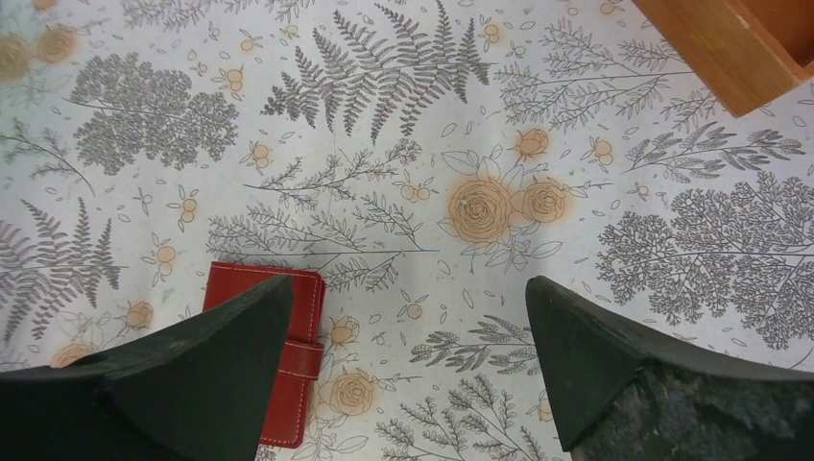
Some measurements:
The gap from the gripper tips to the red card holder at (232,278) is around 0.15m.
